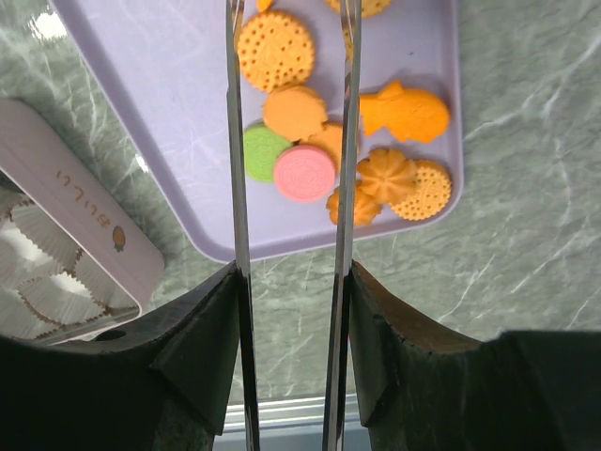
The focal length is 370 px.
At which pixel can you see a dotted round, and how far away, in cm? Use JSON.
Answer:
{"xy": [274, 49], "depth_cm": 21.8}

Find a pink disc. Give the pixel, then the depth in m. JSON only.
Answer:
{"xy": [303, 172], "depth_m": 0.262}

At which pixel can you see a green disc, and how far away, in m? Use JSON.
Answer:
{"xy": [264, 152], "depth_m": 0.262}

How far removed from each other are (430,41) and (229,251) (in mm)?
222

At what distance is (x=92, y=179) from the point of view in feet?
0.942

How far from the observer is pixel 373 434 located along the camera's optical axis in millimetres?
88

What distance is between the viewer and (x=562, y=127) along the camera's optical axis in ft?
0.844

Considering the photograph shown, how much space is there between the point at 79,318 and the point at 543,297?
44.7 centimetres

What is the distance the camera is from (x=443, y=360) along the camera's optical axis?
0.135 ft

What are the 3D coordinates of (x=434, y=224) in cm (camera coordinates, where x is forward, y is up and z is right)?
(30.9, 0.0, 10.6)

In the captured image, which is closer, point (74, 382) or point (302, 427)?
point (74, 382)

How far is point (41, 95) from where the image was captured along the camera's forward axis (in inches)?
9.97

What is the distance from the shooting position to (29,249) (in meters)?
0.325

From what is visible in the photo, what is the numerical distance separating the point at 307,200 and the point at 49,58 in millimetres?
196

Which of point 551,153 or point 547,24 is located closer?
point 547,24

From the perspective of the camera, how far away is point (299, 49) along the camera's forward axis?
21.8cm

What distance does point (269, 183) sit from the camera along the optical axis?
28.7cm

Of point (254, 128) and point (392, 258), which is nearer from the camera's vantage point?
point (254, 128)

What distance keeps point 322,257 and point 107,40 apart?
0.745 feet

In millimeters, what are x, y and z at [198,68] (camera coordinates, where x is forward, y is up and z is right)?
(237, 100, -70)
